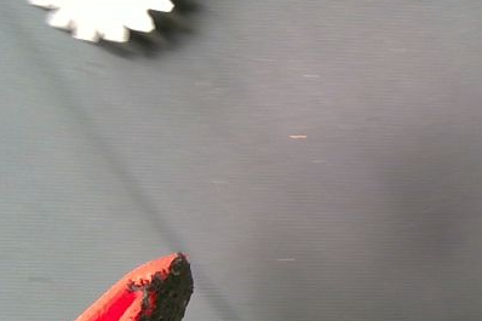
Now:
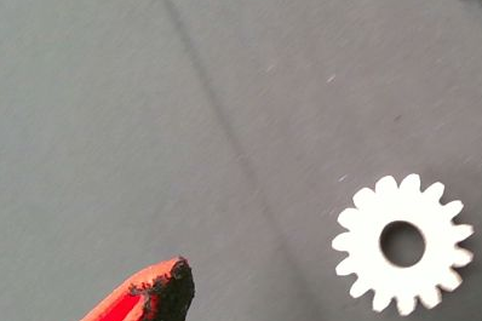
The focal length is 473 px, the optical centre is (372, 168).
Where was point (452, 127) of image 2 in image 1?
out of view
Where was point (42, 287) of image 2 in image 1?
out of view
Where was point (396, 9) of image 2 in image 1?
out of view
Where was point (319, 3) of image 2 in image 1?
out of view
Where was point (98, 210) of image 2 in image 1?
out of view
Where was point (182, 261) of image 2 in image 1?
on the gripper
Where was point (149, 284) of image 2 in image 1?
on the gripper
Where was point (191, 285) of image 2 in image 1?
on the gripper
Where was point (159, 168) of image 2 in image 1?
out of view
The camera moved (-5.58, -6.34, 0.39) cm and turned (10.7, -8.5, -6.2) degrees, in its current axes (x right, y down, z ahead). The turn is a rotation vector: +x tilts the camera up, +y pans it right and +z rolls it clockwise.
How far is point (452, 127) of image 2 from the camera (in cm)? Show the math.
In image 1: out of view, so can't triangulate
Estimated depth ≈ 17.2 cm
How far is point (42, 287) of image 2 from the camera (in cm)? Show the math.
In image 1: out of view, so can't triangulate
Estimated depth ≈ 17.6 cm
